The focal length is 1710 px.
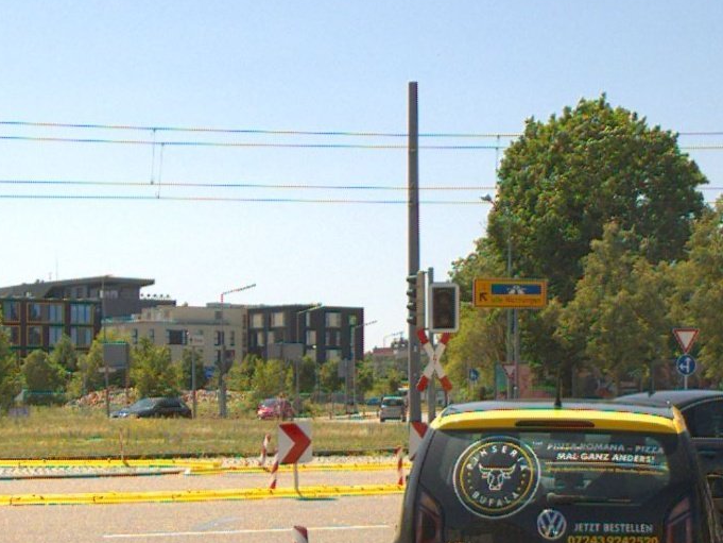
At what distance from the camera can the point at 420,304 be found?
116 ft

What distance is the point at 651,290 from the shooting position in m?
76.1

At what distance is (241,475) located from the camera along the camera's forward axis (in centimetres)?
2639

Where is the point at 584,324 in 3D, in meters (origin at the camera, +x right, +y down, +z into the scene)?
(10.03, 2.29, 77.81)

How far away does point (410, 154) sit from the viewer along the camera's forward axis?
146ft

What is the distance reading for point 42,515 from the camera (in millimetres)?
19082

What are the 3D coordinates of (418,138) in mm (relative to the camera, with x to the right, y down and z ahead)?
(1464, -3247, 44672)

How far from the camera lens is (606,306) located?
250ft

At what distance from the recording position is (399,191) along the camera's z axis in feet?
127

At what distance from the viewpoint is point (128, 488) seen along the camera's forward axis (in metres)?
23.4

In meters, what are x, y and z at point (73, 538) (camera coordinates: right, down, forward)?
(-2.83, 2.49, 16.64)

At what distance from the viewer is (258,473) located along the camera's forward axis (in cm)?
2697

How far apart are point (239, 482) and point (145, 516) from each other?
5614 mm
